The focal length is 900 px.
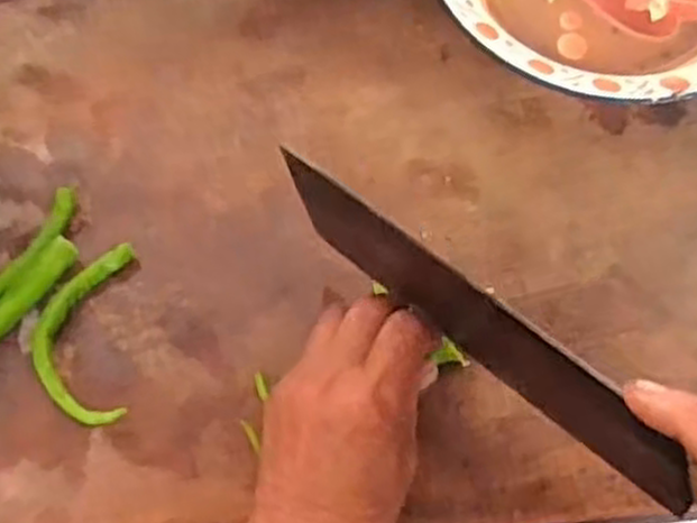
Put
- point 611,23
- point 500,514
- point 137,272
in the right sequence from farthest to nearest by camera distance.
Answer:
point 611,23 > point 137,272 > point 500,514

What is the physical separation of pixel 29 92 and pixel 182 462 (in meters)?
0.251

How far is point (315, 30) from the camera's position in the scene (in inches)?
21.67

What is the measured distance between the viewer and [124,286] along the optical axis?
1.563ft

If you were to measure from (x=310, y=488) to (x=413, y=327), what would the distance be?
8.0cm

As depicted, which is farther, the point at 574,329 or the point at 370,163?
the point at 370,163

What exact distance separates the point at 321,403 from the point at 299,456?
0.079 ft

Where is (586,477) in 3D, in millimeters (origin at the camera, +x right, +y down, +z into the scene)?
(110, 100, 421)

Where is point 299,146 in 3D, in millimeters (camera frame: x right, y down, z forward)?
(-28, -65, 510)

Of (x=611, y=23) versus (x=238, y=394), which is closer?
(x=238, y=394)

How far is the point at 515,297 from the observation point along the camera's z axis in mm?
461

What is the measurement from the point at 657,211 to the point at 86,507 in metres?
0.325

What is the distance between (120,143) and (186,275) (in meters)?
0.097

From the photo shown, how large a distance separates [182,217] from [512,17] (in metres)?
0.225

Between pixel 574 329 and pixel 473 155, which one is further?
pixel 473 155

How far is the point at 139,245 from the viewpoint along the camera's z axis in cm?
48.8

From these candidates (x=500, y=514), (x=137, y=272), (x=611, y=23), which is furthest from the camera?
(x=611, y=23)

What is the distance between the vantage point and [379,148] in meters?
0.509

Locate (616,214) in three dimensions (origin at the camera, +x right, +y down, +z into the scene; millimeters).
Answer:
(143, -25, 484)

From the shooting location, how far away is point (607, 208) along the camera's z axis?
0.486m

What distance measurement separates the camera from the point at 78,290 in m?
0.466

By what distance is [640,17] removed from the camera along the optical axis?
0.534 meters

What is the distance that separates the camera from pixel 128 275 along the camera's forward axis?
480 mm
